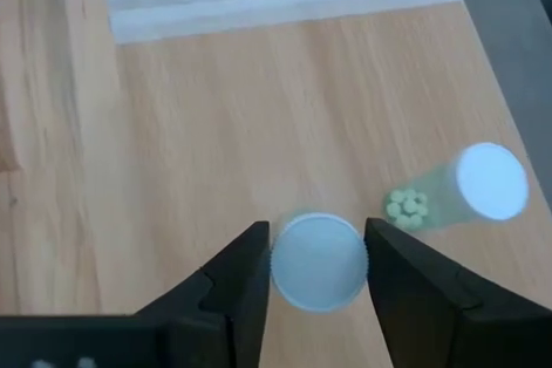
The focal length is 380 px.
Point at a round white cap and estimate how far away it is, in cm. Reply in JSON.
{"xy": [490, 171], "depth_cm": 12.7}
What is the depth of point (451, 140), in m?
0.197
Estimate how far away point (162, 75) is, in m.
0.177
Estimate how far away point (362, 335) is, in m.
0.163
